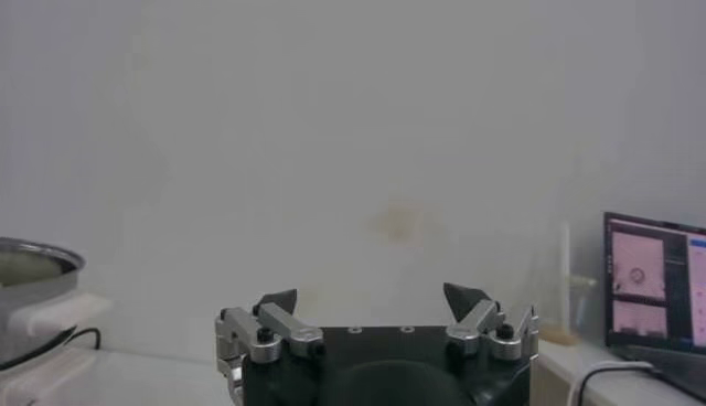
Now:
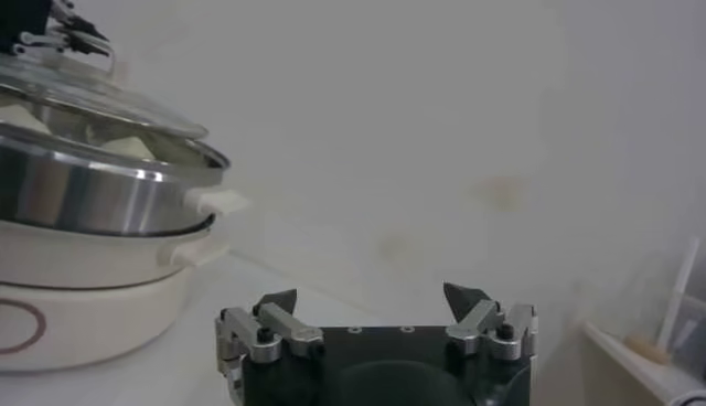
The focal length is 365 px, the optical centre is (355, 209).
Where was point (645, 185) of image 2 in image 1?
[516, 186]
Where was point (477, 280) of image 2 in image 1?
[395, 308]
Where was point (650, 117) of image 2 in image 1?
[501, 127]
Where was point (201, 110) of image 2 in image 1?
[70, 207]
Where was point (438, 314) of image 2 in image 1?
hidden
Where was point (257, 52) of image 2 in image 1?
[122, 136]
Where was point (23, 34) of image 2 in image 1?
out of view
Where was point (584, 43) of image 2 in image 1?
[429, 74]
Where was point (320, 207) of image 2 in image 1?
[221, 279]
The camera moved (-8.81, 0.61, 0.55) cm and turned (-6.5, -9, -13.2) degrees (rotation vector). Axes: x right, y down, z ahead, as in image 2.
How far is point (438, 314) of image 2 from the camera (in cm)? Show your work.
Same point in image 1: hidden, so can't triangulate
Estimated depth ≈ 72.7 cm
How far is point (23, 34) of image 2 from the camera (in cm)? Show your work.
Same point in image 1: out of view, so can't triangulate
Estimated depth ≈ 34.8 cm
